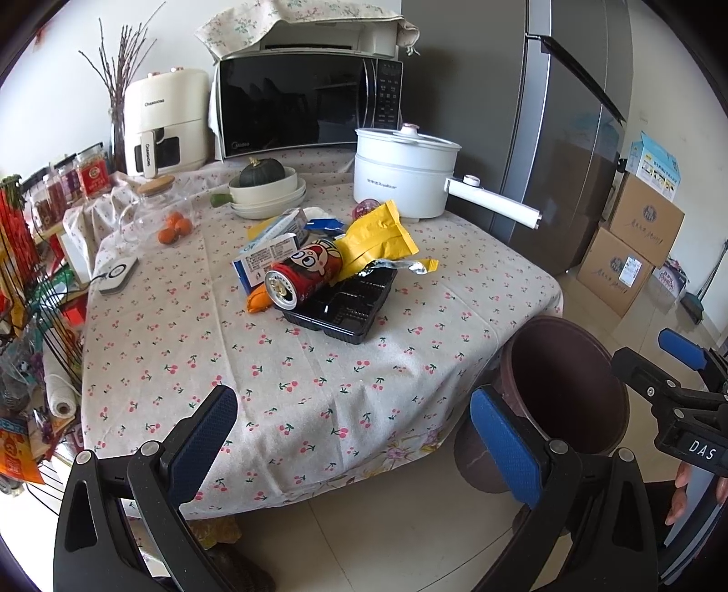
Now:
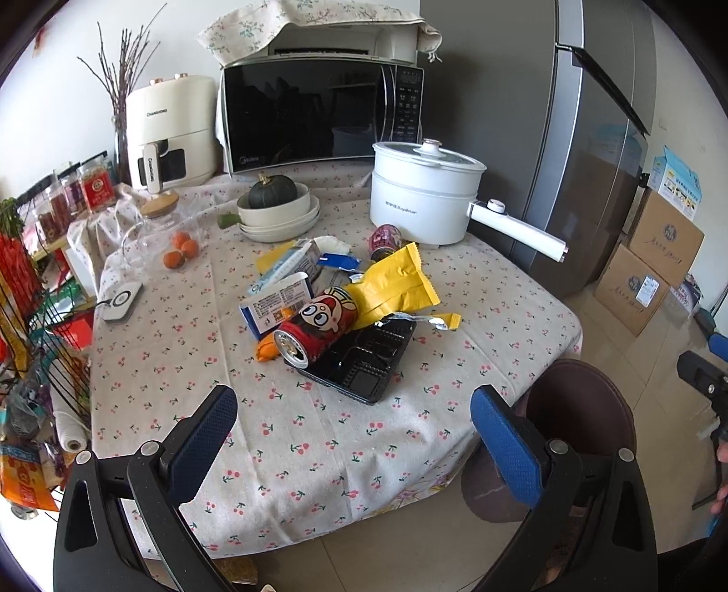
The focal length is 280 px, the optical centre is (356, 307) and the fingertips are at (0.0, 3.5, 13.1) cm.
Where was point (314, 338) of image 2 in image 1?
[302, 277]
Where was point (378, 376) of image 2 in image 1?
[363, 320]
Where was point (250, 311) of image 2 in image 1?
[242, 264]
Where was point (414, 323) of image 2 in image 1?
[395, 270]
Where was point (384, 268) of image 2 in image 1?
[366, 222]
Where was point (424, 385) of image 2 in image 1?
[408, 327]
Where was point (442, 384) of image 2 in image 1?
[425, 326]
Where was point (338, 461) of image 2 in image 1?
[326, 394]
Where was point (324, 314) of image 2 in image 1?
[311, 258]
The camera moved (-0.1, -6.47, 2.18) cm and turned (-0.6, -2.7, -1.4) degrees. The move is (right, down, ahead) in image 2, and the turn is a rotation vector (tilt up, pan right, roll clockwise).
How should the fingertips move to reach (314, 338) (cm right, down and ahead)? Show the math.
Same point in image 1: (302, 277)
Lens distortion: small
Corrected for the turn = (302, 277) rotated by (0.6, 2.7, 1.4) degrees = (316, 273)
Disparity in y = 273 − 338 = -65 px
Pixels from centre = 273 − 307 = -34 px
Depth = (focal length × move down − pixels from centre × move ahead) / disparity = (280 × (-6.47) − (-34) × 2.18) / (-65) = (-1811.6 − (-74.12)) / (-65) = -1737.48 / (-65) = 26.7 cm
Right of the camera = (x − centre x) × depth / focal length = (314 − 356) × 26.7 / 280 = -4.0 cm
Down from the camera = (y − centre y) × depth / focal length = (338 − 307) × 26.7 / 280 = 3.0 cm
Offset = (right, down, depth) − fingertips = (-4.0, 3.0, 26.7) − (0.0, 3.5, 13.1) = (-4.0, -0.5, 13.6) cm
Between the fingers? no
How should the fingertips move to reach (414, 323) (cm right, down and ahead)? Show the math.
Same point in image 1: (395, 270)
Lens distortion: small
Corrected for the turn = (395, 270) rotated by (0.6, 2.7, 1.4) degrees = (410, 268)
Disparity in y = 268 − 323 = -55 px
Pixels from centre = 268 − 307 = -39 px
Depth = (focal length × move down − pixels from centre × move ahead) / disparity = (280 × (-6.47) − (-39) × 2.18) / (-55) = (-1811.6 − (-85.02)) / (-55) = -1726.58 / (-55) = 31.4 cm
Right of the camera ≈ 6.7 cm
Down from the camera ≈ 1.8 cm
Offset = (right, down, depth) − fingertips = (6.7, 1.8, 31.4) − (0.0, 3.5, 13.1) = (6.7, -1.7, 18.3) cm
Between the fingers? no
